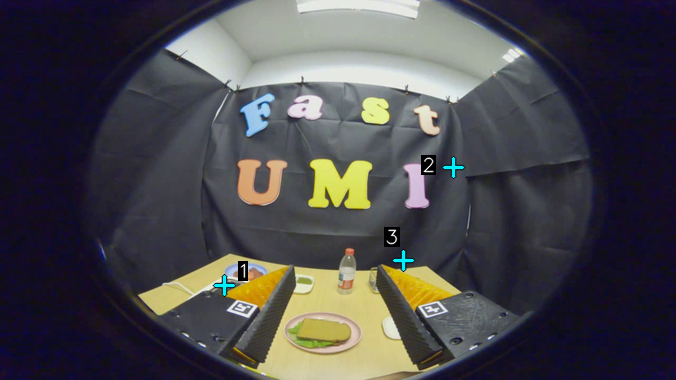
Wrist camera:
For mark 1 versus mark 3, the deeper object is mark 3.
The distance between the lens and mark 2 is 37.2 inches.
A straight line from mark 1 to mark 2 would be 52.0 inches long.
